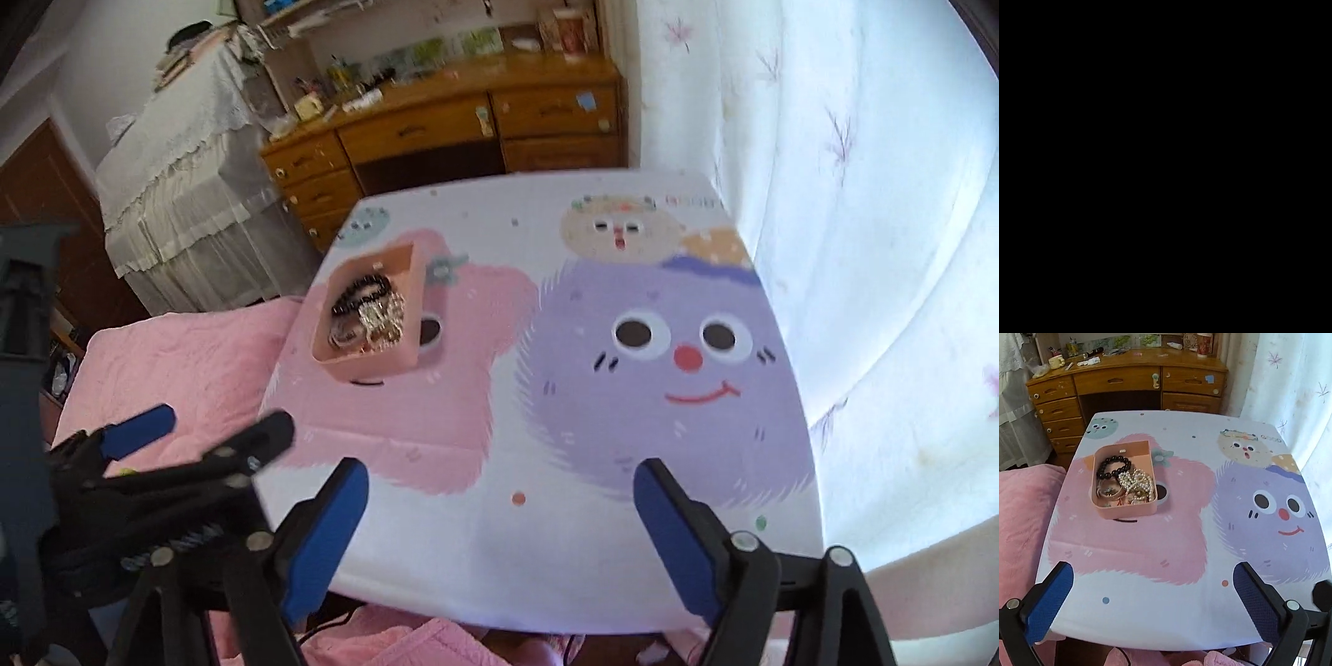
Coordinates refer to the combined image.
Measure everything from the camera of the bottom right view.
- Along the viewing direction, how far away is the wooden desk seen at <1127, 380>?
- Around 87.9 centimetres
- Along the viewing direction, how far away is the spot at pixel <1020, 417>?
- Around 93.2 centimetres
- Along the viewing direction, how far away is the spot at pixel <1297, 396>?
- Around 41.9 centimetres
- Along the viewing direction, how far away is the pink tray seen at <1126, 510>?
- Around 35.8 centimetres
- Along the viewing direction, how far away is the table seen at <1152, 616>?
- Around 27.8 centimetres
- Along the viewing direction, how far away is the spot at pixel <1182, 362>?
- Around 80.6 centimetres
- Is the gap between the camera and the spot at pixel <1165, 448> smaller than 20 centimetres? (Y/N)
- N
